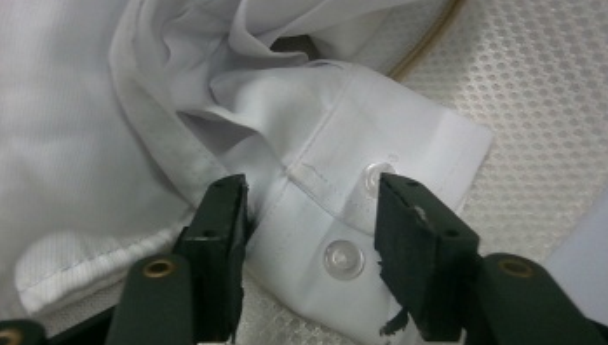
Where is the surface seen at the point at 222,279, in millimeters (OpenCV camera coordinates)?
(-16, 21, 72)

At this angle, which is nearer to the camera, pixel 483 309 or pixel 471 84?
pixel 483 309

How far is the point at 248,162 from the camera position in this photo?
0.375 ft

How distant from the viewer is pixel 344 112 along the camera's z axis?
0.120 meters

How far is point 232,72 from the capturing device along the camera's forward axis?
12.4cm

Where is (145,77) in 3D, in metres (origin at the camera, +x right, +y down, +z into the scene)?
(-0.042, -0.025, 0.098)

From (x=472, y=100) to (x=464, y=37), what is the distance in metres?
0.028

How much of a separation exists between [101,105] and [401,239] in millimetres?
88

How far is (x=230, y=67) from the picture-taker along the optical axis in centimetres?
12.6

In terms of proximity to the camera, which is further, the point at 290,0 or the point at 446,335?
the point at 290,0

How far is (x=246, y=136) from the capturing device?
11.7 cm

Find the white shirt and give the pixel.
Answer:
[175,101]

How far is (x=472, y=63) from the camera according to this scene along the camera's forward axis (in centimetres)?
15.9

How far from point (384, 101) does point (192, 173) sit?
0.065 m

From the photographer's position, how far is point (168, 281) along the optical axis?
0.065m

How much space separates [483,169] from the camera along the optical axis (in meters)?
0.142

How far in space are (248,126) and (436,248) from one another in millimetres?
61

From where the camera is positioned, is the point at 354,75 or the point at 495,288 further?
the point at 354,75
